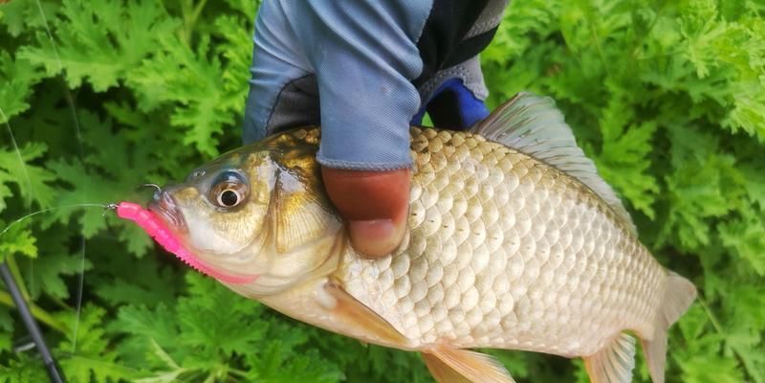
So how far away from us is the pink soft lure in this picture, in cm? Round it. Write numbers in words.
thirty-two centimetres
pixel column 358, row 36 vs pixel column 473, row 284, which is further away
pixel column 473, row 284
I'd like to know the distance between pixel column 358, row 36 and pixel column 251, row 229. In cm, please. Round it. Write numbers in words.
seven centimetres
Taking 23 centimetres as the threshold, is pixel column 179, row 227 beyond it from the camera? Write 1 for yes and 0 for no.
1
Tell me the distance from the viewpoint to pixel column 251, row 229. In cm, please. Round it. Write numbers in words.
thirty-three centimetres
